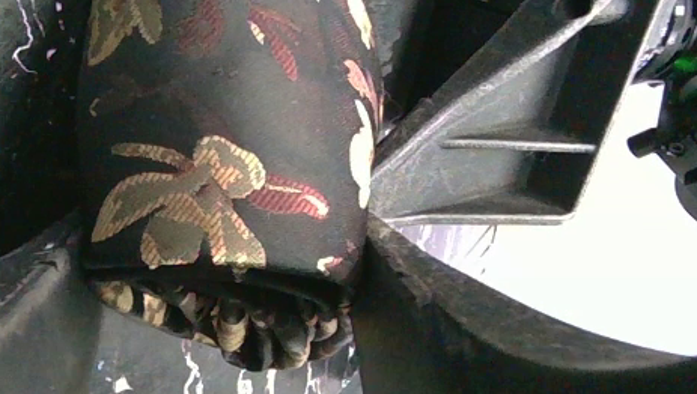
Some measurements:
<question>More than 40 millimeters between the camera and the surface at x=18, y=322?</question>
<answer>Yes</answer>
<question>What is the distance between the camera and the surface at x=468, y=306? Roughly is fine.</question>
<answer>92 millimeters</answer>
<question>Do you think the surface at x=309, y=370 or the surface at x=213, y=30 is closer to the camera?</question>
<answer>The surface at x=213, y=30</answer>
